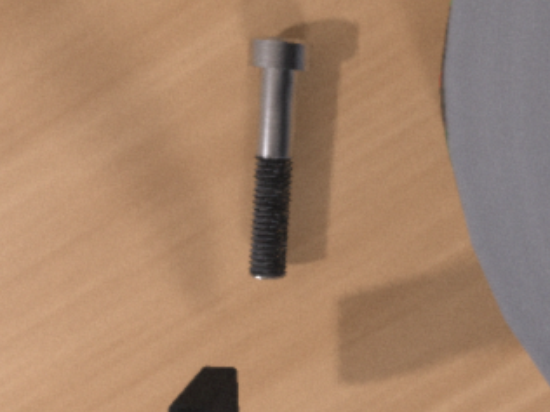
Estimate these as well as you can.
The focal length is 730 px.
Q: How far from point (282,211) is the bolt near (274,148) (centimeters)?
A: 1.3 cm
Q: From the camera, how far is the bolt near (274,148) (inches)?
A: 5.8 in
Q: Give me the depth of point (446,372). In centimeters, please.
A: 15.6 cm
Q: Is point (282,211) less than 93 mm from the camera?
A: no
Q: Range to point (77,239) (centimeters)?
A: 16.9 cm
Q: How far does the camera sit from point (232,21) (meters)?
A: 0.154 m
